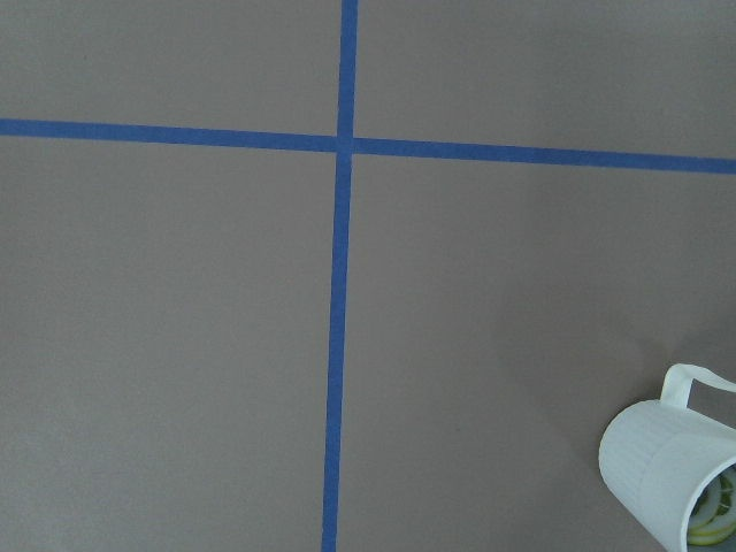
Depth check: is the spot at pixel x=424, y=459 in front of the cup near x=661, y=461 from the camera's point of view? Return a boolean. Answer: False
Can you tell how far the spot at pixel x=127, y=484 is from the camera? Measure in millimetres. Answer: 350 millimeters.
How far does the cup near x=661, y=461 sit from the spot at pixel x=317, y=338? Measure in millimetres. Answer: 213 millimeters.
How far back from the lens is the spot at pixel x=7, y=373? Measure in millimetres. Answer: 340 millimeters.
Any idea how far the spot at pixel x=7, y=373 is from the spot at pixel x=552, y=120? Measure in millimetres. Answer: 385 millimeters.
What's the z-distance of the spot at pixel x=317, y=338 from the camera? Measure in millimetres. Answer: 349 millimeters.
